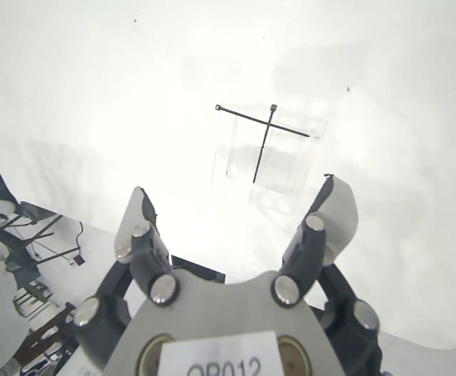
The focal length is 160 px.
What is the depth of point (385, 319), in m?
0.204
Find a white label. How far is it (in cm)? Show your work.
Pixel: (252, 354)
Edge pixels: (161, 353), (278, 353)
Apparent span = 278 − 161 = 117 px
True span ≈ 3.6 cm
Depth = focal length × true span ÷ apparent span = 160 × 3.6 ÷ 117 = 4.9 cm
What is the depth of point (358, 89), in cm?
13.9
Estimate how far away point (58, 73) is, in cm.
25.0
